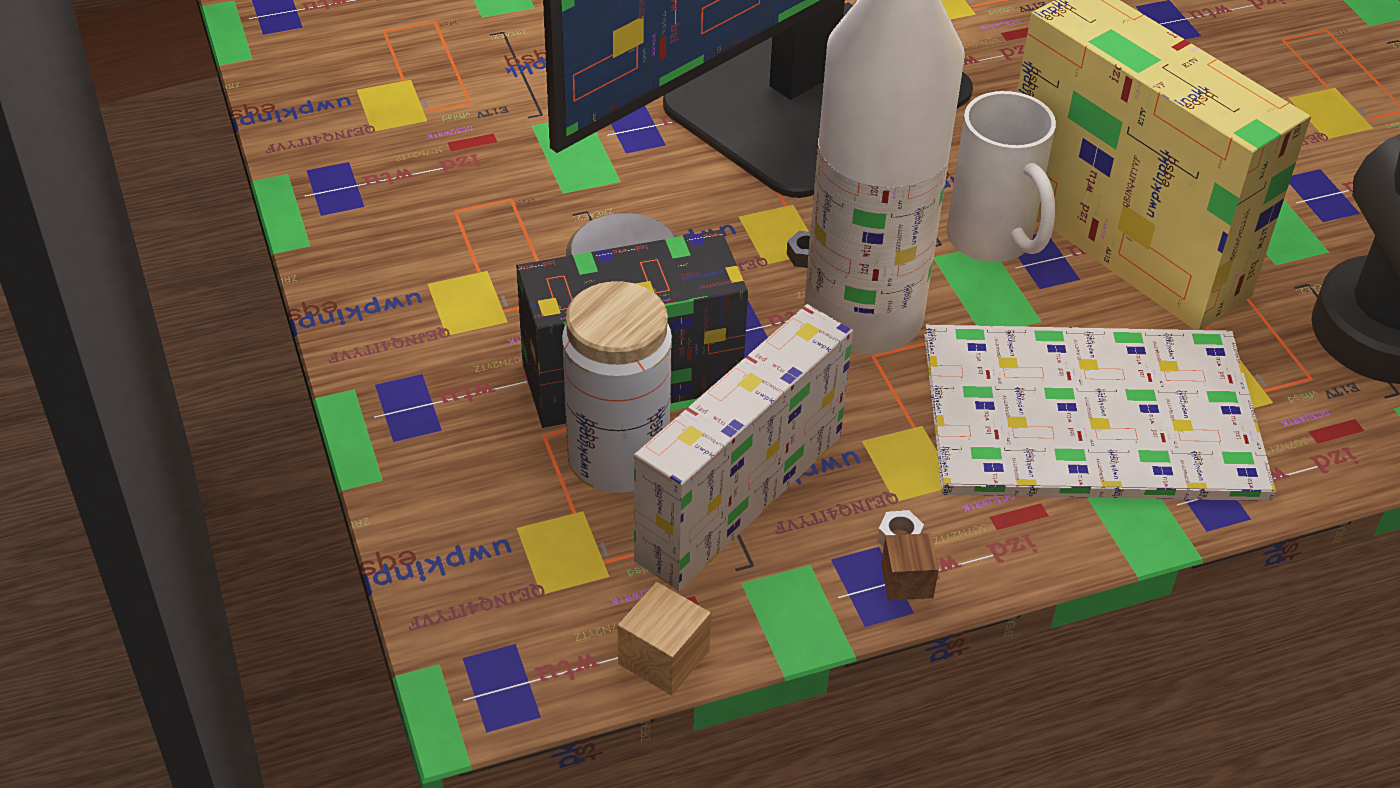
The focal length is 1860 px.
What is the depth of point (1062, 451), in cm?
125.3
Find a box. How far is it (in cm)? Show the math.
Position in the image: (739, 446)
Edges: (634, 544), (852, 336)
Size in the image = √((852 - 634)² + (544 - 336)²) = 301 px
Real size ≈ 19.3 cm
Distance = focal length × real size / size in the image = 1860 × 19.3 / 301 = 119.3 cm
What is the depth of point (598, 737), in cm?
110.8
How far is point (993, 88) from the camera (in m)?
1.545
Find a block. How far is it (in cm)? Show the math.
Position in the image: (664, 638)
Edges: (640, 676), (686, 599)
Size in the image = √((686 - 640)² + (676 - 599)²) = 90 px
Real size ≈ 5.4 cm
Distance = focal length × real size / size in the image = 1860 × 5.4 / 90 = 111.6 cm
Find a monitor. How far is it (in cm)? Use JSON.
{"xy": [683, 44], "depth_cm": 135.6}
